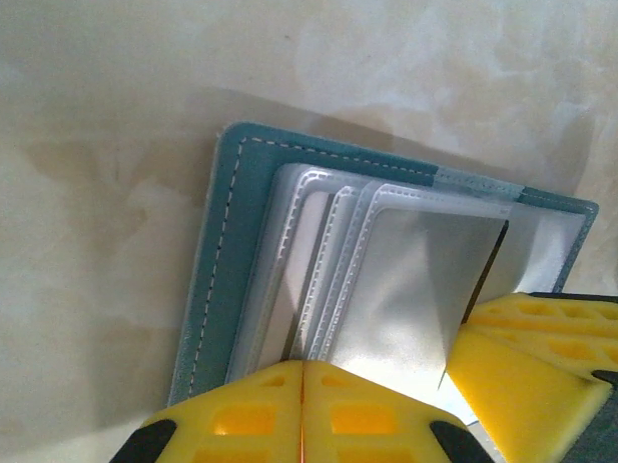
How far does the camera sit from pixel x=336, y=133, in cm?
8.9
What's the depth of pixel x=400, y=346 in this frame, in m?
0.108
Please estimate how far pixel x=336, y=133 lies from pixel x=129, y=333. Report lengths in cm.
6.1
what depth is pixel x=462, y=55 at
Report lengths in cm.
10.1
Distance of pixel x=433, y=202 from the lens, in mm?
93
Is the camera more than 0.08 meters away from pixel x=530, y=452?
Yes
